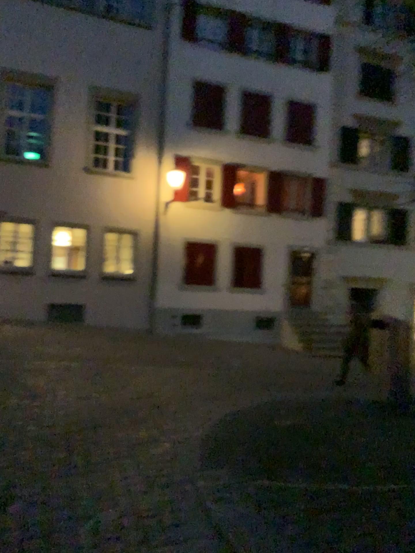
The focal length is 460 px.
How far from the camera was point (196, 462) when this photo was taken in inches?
137

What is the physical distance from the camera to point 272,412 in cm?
484

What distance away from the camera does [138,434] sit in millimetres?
4141

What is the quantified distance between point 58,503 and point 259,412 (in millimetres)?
2477

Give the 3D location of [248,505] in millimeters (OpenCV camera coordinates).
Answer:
(240, 1349, 2666)

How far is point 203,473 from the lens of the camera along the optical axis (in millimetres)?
3238

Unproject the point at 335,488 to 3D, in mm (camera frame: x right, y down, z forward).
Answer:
(838, 1423, 3035)

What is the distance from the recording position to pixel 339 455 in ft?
12.3

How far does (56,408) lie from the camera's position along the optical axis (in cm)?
459

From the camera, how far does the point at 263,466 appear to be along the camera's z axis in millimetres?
3367

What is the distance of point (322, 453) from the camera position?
3.77 metres

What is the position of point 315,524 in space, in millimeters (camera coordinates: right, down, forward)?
(581, 1357, 2477)

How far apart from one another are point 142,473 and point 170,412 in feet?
5.18

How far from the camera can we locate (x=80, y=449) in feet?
12.0
